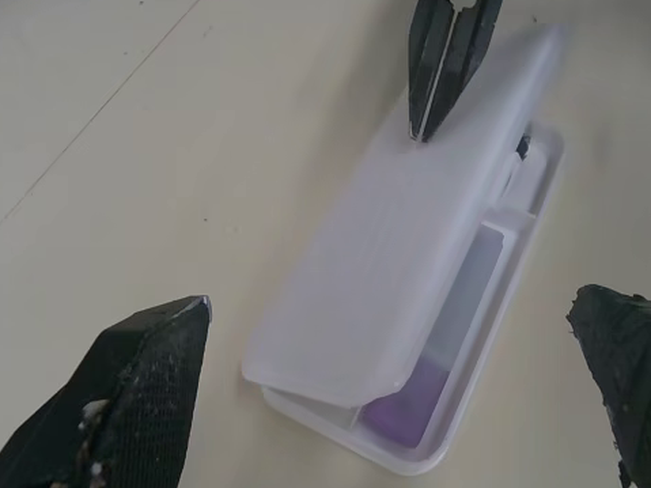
nearer the camera? point [261, 369] or point [95, 351]
point [95, 351]

depth of point [413, 163]
~23.2 centimeters

how far away is point [261, 369] from point [231, 381]
~2.4 centimeters

Range to point [551, 173]?
~27.9 centimeters

More than 42 centimeters between the camera and point [415, 257]?
no

Checking: how far is point [638, 38] from my camera right now?
~33.0 centimeters

distance camera point [231, 381]
~23.3 centimeters

